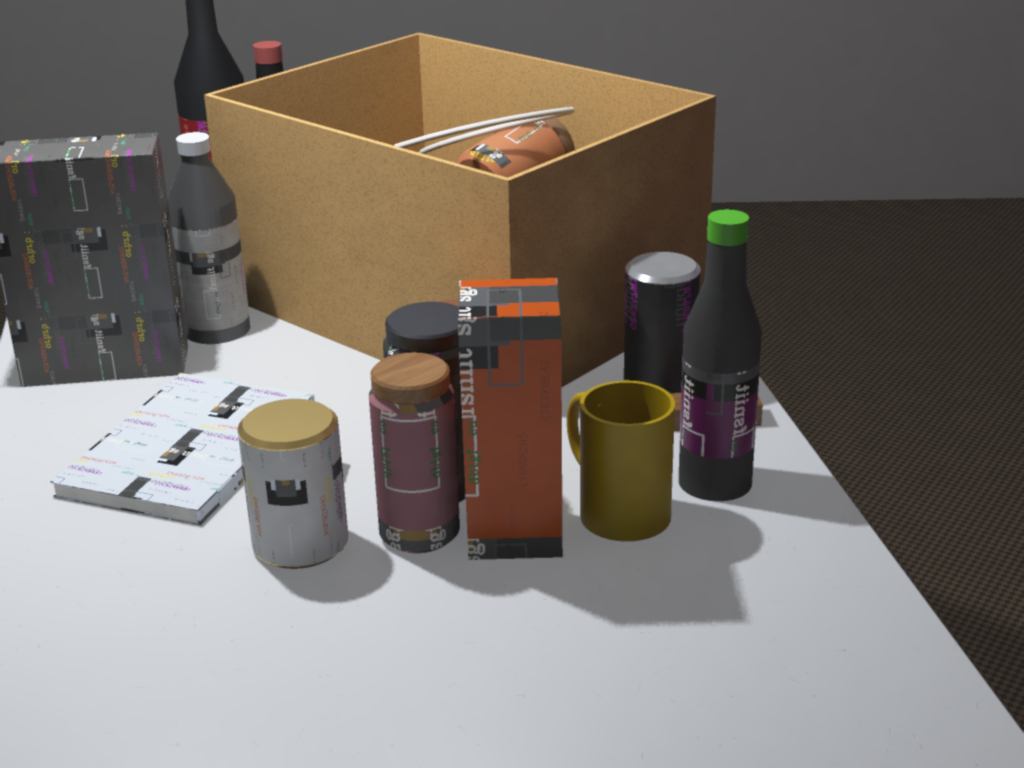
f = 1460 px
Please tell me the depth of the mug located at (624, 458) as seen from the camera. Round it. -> 109 centimeters
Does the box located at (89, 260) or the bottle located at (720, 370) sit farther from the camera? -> The box
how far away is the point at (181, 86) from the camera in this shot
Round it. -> 158 centimeters
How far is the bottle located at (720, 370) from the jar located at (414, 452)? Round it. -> 24 centimeters
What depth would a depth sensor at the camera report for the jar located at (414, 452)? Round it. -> 106 centimeters
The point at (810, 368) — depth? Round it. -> 322 centimeters
